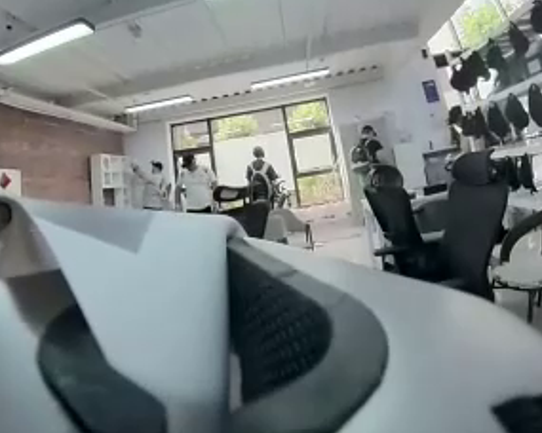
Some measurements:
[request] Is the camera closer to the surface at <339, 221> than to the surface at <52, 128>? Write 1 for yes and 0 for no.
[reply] 0
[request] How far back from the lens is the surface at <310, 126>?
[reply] roughly 4.85 m
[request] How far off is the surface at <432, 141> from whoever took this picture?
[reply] roughly 5.00 m
